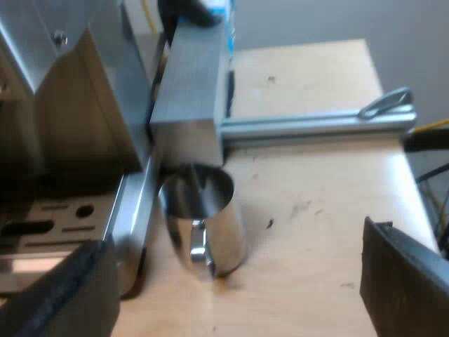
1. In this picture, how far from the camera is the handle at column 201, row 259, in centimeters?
36
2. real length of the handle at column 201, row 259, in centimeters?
4
